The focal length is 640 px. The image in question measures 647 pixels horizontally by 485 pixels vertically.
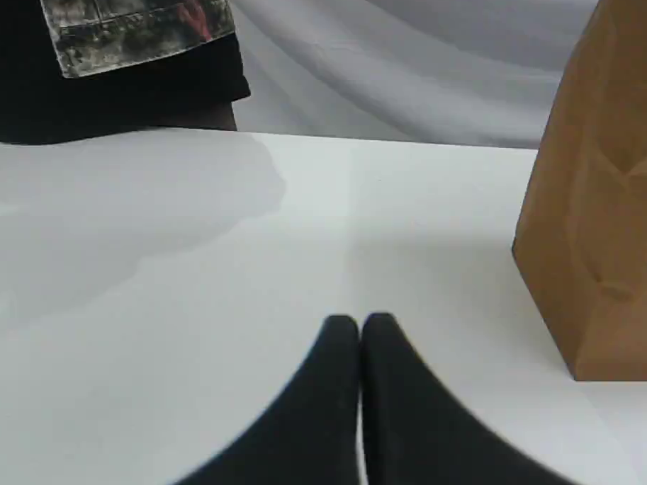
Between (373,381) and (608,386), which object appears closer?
(373,381)

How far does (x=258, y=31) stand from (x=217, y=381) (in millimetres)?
1009

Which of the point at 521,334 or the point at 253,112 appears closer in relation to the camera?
the point at 521,334

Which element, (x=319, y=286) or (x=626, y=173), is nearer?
(x=626, y=173)

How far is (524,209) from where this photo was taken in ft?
1.53

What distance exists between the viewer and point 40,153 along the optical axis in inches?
23.78

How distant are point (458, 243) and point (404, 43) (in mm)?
793

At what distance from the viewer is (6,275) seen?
1.433 feet

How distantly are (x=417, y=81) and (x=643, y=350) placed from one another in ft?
3.18

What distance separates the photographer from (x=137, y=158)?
607 mm

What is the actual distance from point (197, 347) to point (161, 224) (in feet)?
0.50

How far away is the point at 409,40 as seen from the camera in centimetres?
119.6

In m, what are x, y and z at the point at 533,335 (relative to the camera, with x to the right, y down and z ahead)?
(0.135, 0.060, 0.412)

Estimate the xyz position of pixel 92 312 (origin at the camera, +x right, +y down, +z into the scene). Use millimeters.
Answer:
(-143, 43, 408)

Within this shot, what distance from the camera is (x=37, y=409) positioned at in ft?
1.11

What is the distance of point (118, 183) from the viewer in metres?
0.56

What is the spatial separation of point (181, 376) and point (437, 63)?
3.287 ft

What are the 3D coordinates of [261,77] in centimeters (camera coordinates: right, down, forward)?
(-12.8, -34.0, 130.4)

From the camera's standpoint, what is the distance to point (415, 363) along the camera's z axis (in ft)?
0.32

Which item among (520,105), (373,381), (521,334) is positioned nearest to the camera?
(373,381)

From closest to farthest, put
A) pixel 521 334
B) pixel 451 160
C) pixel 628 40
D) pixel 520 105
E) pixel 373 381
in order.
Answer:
pixel 373 381, pixel 628 40, pixel 521 334, pixel 451 160, pixel 520 105

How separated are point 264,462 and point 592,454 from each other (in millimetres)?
309

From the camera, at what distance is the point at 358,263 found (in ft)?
1.55
